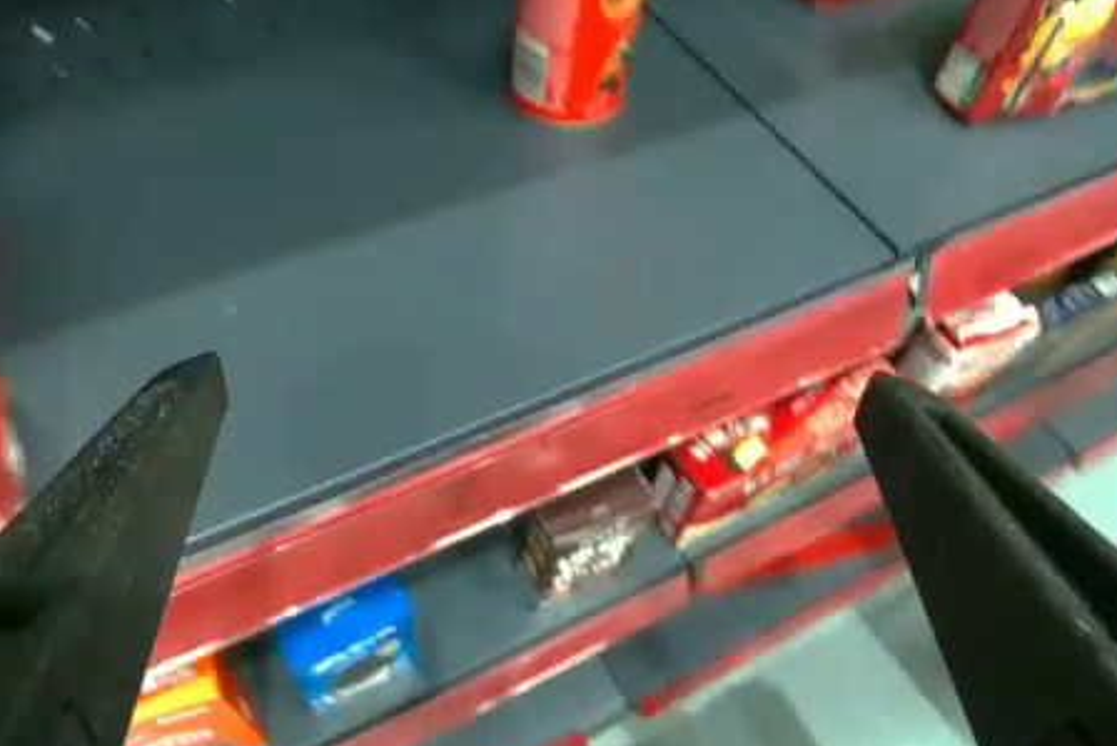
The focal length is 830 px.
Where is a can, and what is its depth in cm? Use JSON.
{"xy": [579, 16], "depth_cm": 40.8}
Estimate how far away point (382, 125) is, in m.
0.452
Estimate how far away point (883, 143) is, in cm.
47.1
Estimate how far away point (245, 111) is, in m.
0.452
